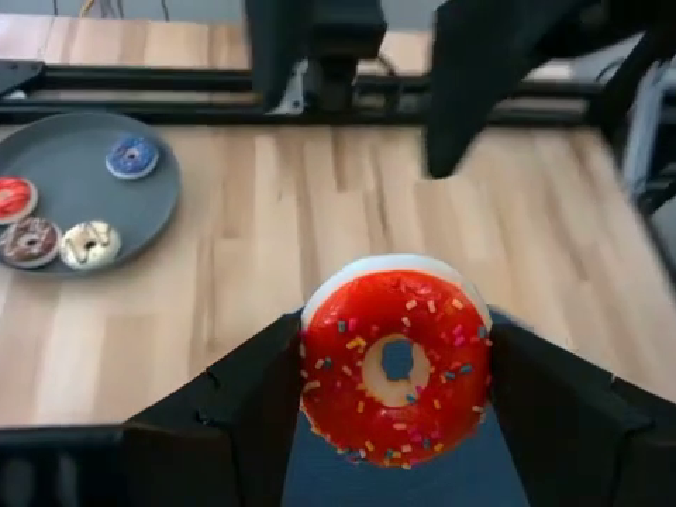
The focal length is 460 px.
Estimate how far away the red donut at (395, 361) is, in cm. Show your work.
Actual size ≈ 4.7 cm
Edge pixels: (392, 465), (397, 255)
Size in the image = √((397 − 392)² + (465 − 255)²) = 210 px
Depth = focal length × actual size / size in the image = 460 × 4.7 / 210 = 10.3 cm
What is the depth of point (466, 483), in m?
0.378
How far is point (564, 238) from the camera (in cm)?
51.2
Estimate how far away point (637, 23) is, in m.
0.161
